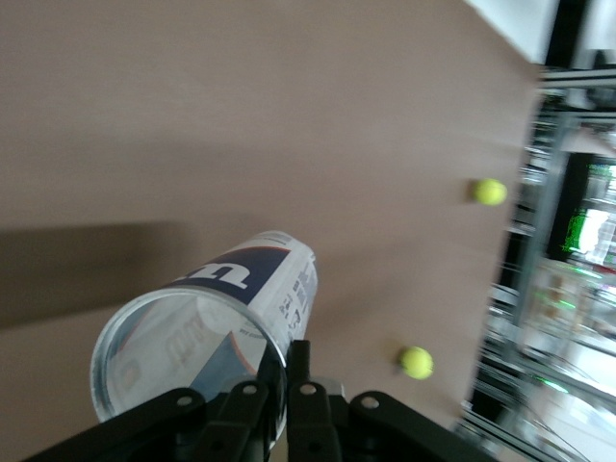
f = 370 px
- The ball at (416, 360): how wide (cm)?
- ~6.8 centimetres
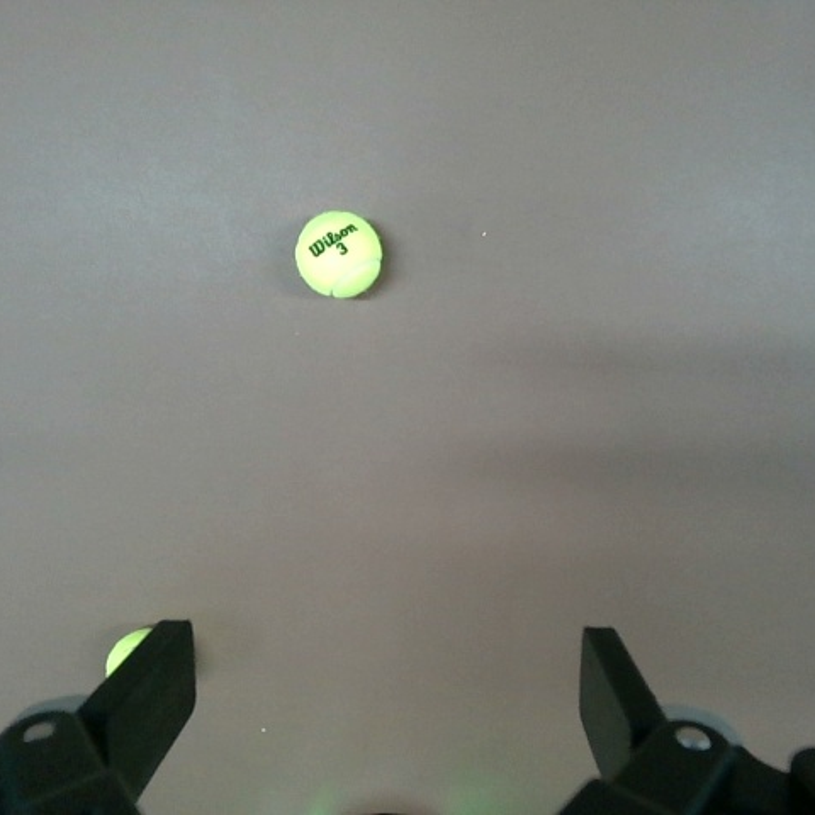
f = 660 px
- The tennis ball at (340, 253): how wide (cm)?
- ~6.6 centimetres
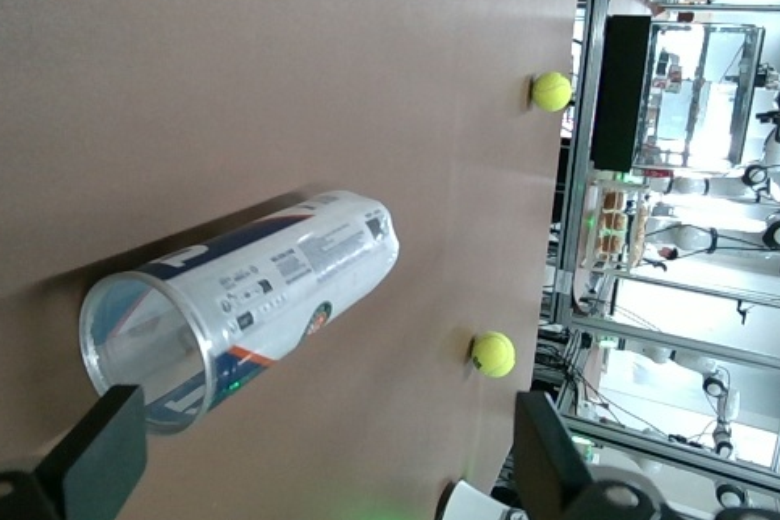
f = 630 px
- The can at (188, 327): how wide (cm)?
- ~7.0 centimetres
